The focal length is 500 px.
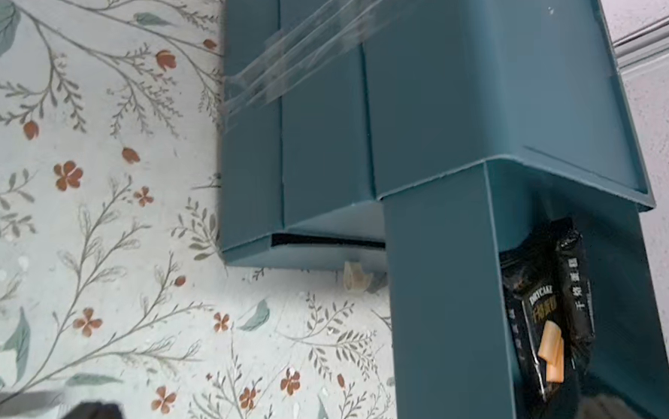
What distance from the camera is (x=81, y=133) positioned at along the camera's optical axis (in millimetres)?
310

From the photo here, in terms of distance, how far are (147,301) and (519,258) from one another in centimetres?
22.6

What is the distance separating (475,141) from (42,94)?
9.82 inches

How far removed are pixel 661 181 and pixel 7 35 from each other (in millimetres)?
829

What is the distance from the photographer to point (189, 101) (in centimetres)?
36.3

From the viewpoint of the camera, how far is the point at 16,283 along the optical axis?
0.907 feet

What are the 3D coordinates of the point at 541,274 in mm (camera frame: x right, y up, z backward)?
(127, -36, -309)

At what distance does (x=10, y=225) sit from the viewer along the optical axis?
0.279 meters

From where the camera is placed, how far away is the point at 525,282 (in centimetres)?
30.2

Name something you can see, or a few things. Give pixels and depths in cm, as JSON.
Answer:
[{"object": "teal drawer", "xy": [426, 47], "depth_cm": 22.7}]

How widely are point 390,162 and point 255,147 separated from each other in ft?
0.386

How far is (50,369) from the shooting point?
0.280m

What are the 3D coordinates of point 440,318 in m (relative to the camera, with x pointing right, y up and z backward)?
(0.045, -0.041, -0.215)

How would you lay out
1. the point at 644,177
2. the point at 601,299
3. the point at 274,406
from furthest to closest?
the point at 274,406 → the point at 601,299 → the point at 644,177

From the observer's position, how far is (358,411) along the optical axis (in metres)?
0.405

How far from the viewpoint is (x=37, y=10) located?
305mm

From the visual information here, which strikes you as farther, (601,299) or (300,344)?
(300,344)

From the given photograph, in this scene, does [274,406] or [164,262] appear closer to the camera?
[164,262]
